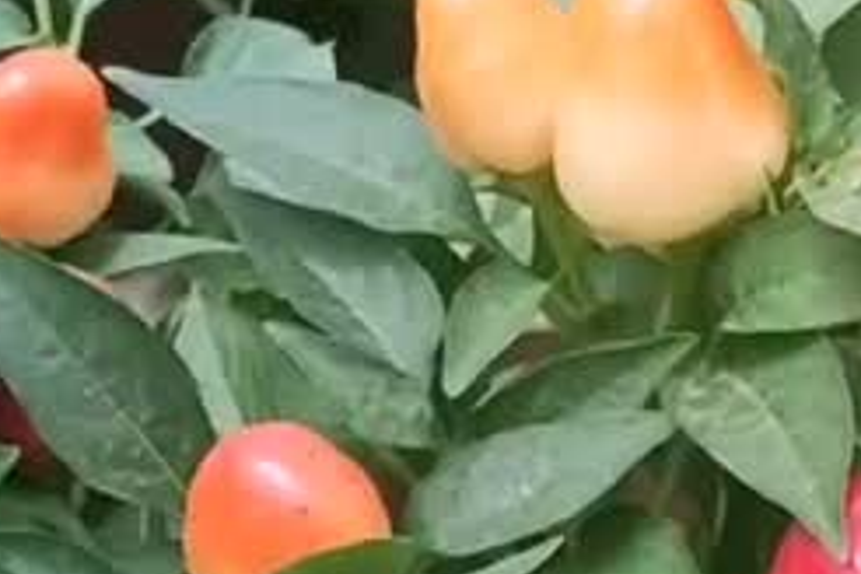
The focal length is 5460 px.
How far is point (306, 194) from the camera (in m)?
0.610
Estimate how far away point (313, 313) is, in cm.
61.7
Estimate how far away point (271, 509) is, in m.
0.582
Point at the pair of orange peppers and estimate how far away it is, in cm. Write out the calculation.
Location: (603, 89)
Edge pixels: (418, 19), (785, 159)
Span in pixels = √((785 − 418)² + (159 − 19)²) = 393 px
True span ≈ 4.2 cm
Distance = focal length × true span ÷ span in pixels = 5460 × 4.2 ÷ 393 = 58.4 cm
